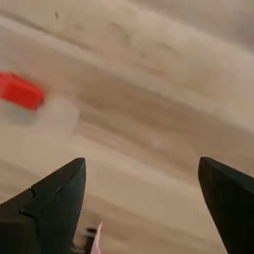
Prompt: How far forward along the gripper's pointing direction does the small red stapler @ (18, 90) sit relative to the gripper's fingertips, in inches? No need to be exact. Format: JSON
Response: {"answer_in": 3}

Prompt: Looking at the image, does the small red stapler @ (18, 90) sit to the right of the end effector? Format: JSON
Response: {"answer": false}

